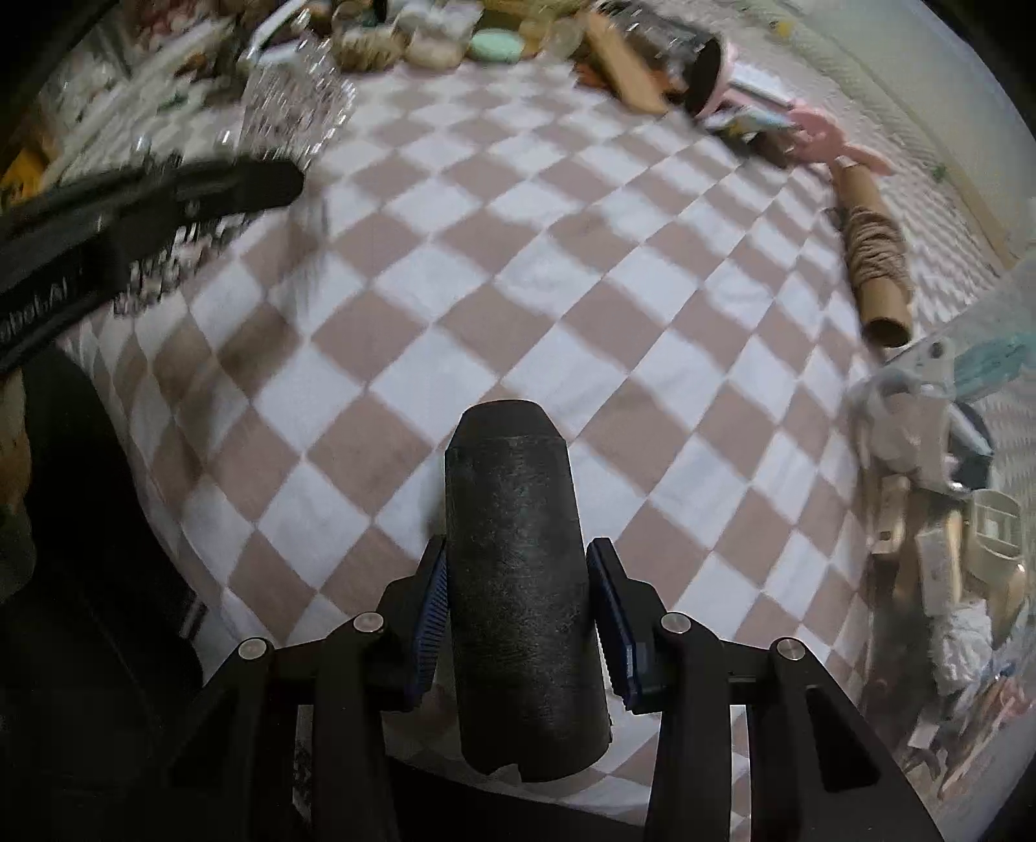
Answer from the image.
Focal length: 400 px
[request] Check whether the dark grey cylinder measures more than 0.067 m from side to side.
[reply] no
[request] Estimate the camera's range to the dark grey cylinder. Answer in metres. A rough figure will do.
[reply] 0.09 m
